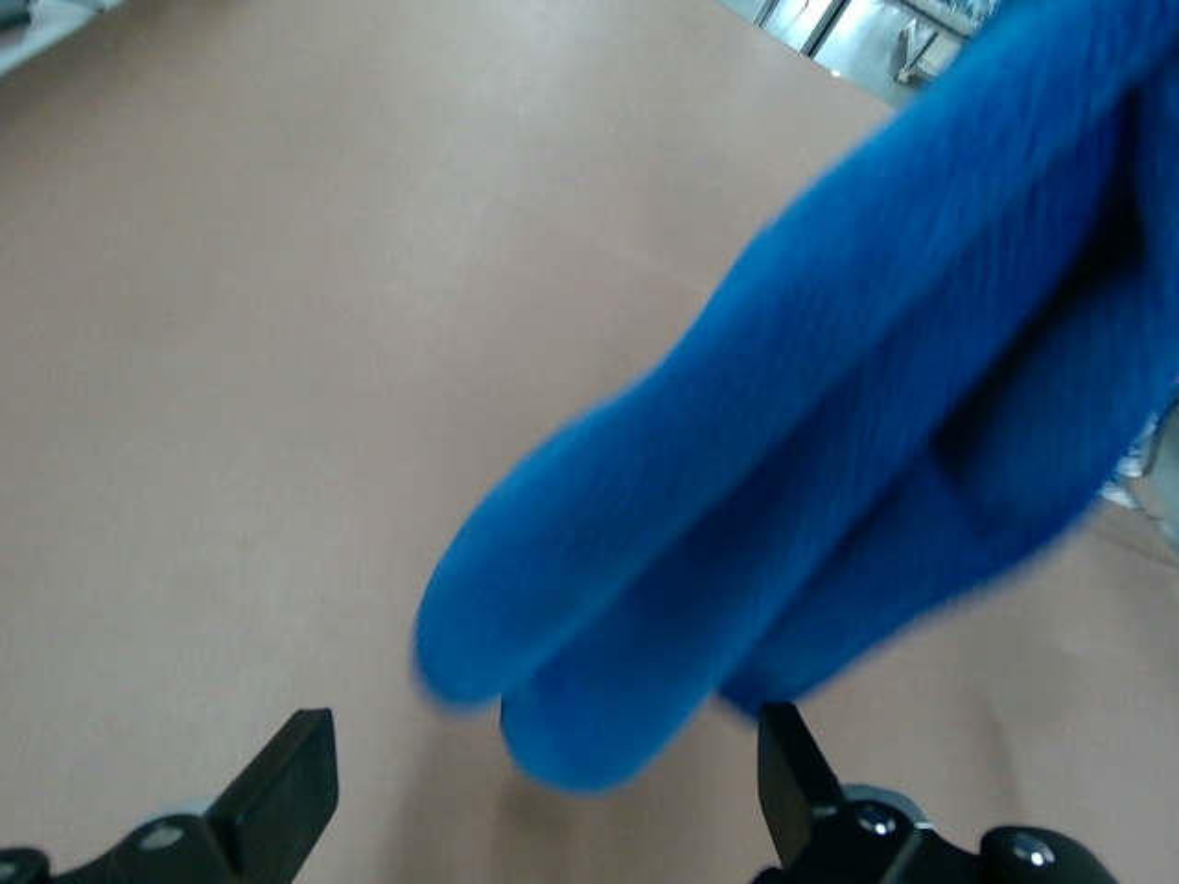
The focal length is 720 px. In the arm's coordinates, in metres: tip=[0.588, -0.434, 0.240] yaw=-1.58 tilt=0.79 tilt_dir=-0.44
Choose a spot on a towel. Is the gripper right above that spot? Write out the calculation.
Towel: pixel (910, 385)
Going straight down, the gripper lands at: (387, 845)
Error right in the image ≈ 0.050 m
Error up in the image ≈ 0.050 m
Image right, in the arm's axes = (cos(yaw), sin(yaw)) = (cos(-1.58), sin(-1.58)) = (-0.009, -1.000)
Image up, in the arm's axes = (-sin(yaw), cos(yaw)) = (1.000, -0.009)
Move = error right * image right + error up * image up = 0.050 * (-0.009, -1.000) + 0.050 * (1.000, -0.009) = (0.050, -0.050) m
New position = tip + move = (0.588, -0.434) + (0.050, -0.050) = (0.638, -0.484) m
Length of the move = sqrt(0.050^2 + (-0.050)^2) = 0.071 m
Lined up (within 0.02 m)? 0.071 >= 0.02, so no
